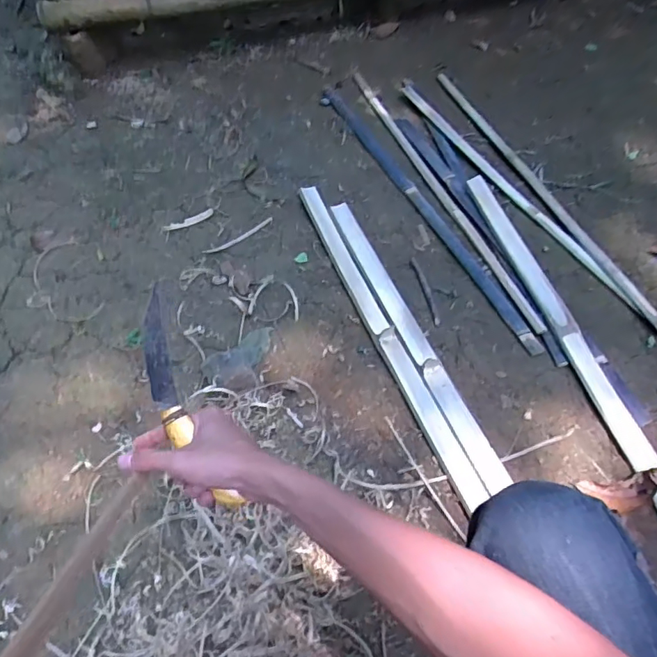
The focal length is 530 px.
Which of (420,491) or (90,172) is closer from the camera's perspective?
(420,491)

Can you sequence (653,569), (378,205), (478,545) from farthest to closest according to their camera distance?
1. (378,205)
2. (653,569)
3. (478,545)

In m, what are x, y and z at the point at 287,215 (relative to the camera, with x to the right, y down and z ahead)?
(-0.088, -0.244, 1.131)

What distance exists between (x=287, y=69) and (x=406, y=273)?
0.78 meters

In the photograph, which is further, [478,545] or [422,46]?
[422,46]

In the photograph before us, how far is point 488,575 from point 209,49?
5.035ft

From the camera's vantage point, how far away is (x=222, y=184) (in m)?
1.17

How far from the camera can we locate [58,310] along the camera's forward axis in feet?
3.22

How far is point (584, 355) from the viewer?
91.9 centimetres

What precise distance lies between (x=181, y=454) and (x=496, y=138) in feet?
3.75

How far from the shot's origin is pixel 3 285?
3.330 ft

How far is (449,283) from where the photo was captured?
103.5 cm

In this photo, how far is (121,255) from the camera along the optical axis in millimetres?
1070

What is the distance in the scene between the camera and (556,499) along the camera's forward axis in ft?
1.30

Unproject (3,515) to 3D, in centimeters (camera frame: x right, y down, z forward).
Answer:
(-48.4, 27.8, 78.1)

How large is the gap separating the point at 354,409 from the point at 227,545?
0.30 meters

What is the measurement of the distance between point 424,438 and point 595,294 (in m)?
0.46

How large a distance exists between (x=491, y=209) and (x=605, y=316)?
1.054ft

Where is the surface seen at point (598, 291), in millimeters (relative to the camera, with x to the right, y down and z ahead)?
(519, -70, 1011)

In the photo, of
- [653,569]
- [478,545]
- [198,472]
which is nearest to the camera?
[478,545]

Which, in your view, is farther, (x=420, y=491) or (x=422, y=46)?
(x=422, y=46)

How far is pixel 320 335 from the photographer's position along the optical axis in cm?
96.8

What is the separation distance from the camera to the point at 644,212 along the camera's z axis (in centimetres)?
115.7
